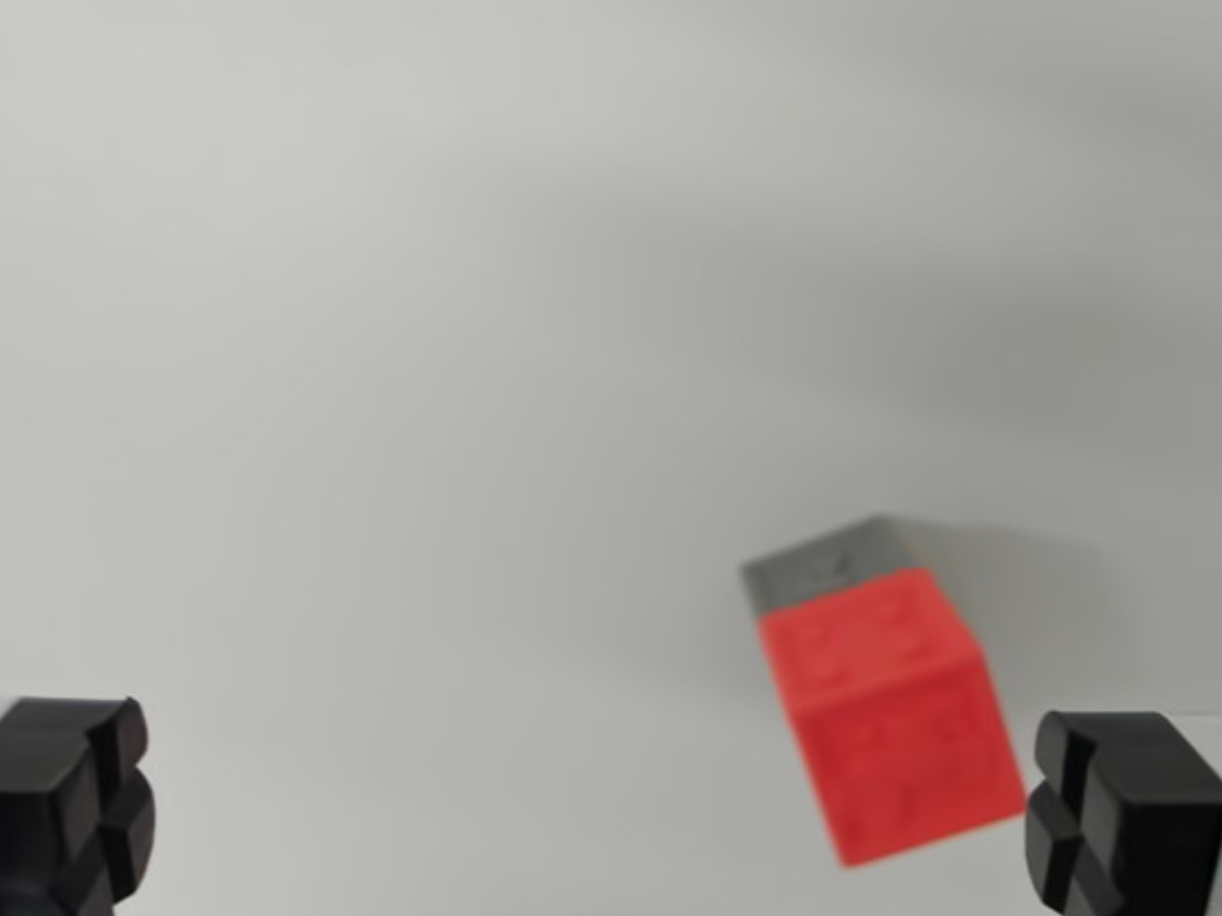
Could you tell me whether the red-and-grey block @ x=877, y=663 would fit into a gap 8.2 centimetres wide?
Yes
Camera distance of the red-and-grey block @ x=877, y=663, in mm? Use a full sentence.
In camera coordinates, the red-and-grey block @ x=877, y=663 has a depth of 304 millimetres.
